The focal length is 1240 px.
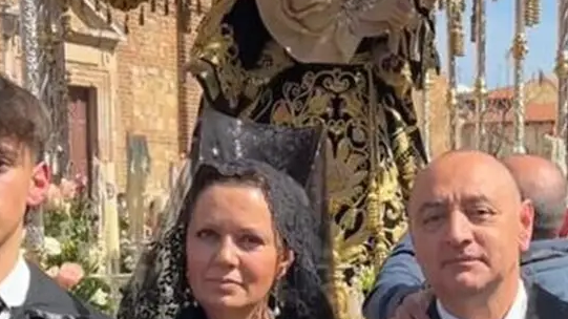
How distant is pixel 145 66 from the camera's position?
1971cm

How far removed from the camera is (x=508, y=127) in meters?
7.54

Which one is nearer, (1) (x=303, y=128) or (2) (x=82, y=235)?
(1) (x=303, y=128)

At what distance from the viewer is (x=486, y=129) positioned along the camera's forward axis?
792 cm

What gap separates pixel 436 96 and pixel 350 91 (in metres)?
3.91

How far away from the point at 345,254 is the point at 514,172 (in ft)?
7.21

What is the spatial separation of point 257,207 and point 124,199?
396cm

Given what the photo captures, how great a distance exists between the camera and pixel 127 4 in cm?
826

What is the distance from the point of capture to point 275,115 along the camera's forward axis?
227 inches

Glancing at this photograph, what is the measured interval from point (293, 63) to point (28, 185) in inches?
128

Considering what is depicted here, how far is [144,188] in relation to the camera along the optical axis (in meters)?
6.24

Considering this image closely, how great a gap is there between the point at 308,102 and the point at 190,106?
1381 cm

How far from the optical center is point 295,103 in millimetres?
5776

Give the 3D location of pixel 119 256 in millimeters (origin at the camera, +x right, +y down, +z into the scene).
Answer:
(-746, 444, 5743)

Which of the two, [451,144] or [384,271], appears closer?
[384,271]

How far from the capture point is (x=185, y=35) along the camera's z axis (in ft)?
30.8

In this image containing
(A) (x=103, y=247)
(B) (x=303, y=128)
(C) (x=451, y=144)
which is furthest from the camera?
(C) (x=451, y=144)

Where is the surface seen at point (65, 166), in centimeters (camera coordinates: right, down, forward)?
(-117, 4, 685)

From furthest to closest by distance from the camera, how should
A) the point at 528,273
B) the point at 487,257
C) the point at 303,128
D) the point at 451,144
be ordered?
the point at 451,144
the point at 303,128
the point at 528,273
the point at 487,257

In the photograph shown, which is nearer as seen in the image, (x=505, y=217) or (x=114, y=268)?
(x=505, y=217)

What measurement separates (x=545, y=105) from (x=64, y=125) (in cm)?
2021

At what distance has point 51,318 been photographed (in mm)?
2504

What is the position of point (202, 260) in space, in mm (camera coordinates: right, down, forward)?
(-171, 214, 2634)
